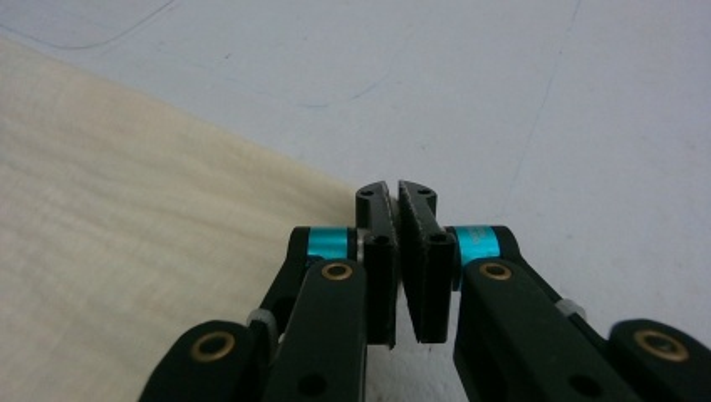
**Looking at this photo, is point <663, 124> or the cloth located at <133, 226> farther from where the picture was taken?**
point <663, 124>

**From the camera's point of view, is point <243, 173> more than 0.2 metres away? Write 1 for yes and 0 for no.**
0

**Guess how far point <295, 325> is from the lens. I need it in m. Just the number.**
0.056

**What's the z-distance of point <173, 324> from the camera? I need it in m. Just the number.**
0.114

**Depth estimate for point <47, 203>, please. I need it in m. Just the number.**
0.136

**What is the distance between the camera and point <250, 252>? I need it in m. Just the number.**
0.126

**depth of point <49, 268>
I need it in m. Just the number.**
0.123

